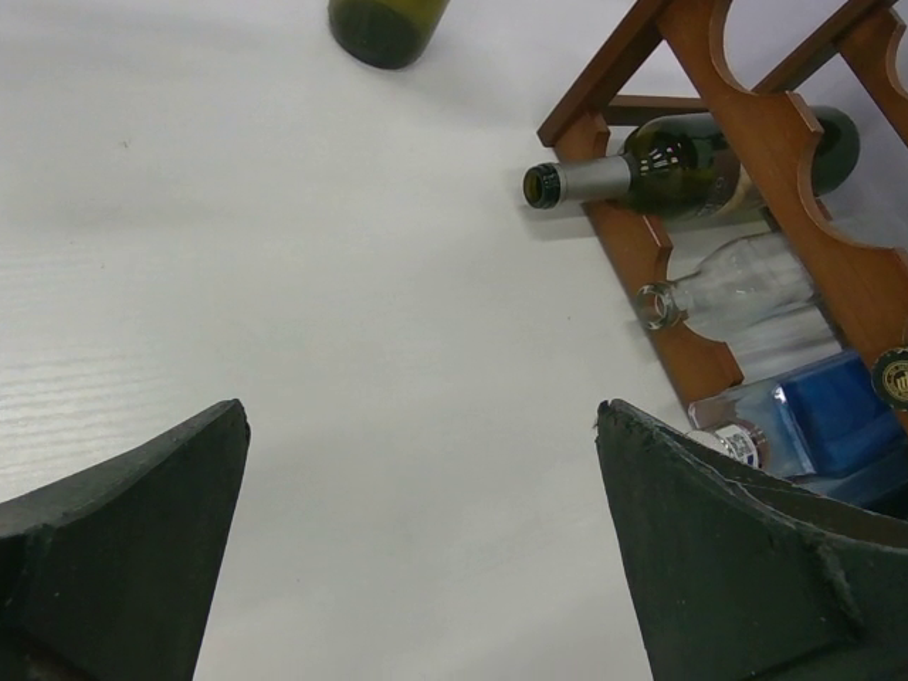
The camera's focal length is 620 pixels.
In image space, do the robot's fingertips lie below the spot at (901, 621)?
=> No
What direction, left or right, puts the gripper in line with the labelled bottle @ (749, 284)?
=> Right
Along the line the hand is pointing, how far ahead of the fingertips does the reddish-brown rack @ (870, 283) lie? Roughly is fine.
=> 13 centimeters
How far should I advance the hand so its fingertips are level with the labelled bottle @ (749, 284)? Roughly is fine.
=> 20 centimeters
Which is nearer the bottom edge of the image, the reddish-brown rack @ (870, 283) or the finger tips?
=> The finger tips
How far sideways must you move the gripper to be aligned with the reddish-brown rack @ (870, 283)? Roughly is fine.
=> 22 centimeters to the right
